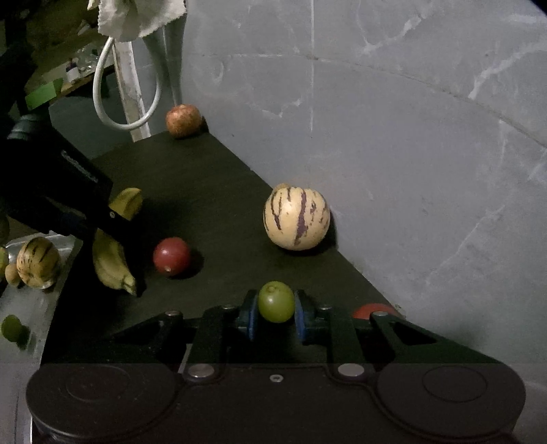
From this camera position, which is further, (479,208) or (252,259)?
(252,259)

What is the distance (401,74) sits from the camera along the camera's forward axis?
9.9 centimetres

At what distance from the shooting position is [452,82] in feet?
0.254

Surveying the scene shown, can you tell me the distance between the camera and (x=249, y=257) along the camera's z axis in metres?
0.207

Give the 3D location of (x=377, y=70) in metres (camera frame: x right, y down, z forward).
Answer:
(0.054, -0.090, 0.110)

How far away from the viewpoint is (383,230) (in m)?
0.160

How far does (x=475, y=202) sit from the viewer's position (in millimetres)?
94

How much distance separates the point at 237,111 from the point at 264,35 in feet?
0.392

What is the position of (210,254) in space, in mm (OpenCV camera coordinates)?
(-56, 16, 211)

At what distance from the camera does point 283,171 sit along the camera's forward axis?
0.247 metres

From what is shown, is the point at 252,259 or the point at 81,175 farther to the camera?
the point at 252,259

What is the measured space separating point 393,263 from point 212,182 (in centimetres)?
21.9

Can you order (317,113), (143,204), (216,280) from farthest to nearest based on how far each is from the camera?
1. (143,204)
2. (216,280)
3. (317,113)

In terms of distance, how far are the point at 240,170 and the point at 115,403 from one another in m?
0.296

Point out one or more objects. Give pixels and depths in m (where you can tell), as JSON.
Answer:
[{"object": "small green fruit", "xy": [12, 329]}, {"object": "dark tabletop", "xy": [212, 191], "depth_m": 0.278}, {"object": "brownish-red round fruit", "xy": [183, 120], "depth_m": 0.374}, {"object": "small red fruit", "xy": [171, 256], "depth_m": 0.178}, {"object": "grey wall", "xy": [410, 137], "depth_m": 0.113}]

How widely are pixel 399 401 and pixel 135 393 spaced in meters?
0.057

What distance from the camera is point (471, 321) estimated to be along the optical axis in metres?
0.112

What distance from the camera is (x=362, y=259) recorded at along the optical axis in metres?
0.191
